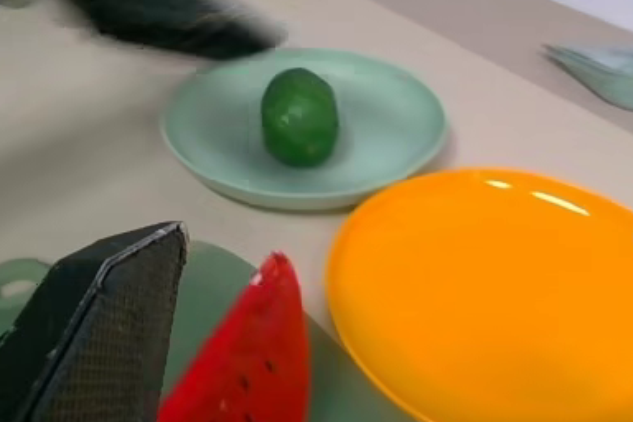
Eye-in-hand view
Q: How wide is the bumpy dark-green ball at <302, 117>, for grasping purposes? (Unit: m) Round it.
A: About 0.05 m.
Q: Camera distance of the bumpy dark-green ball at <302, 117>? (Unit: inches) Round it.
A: About 16 in.
